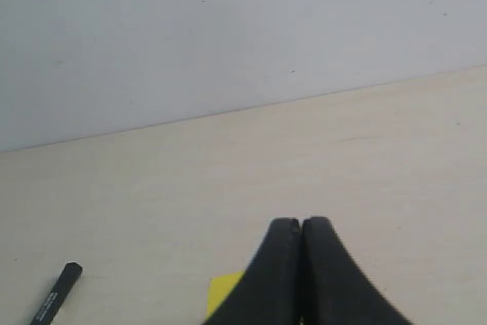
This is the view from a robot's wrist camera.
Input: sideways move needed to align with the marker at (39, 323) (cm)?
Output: 19.5 centimetres to the left.
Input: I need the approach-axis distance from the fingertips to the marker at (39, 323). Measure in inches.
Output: 8.4 inches.
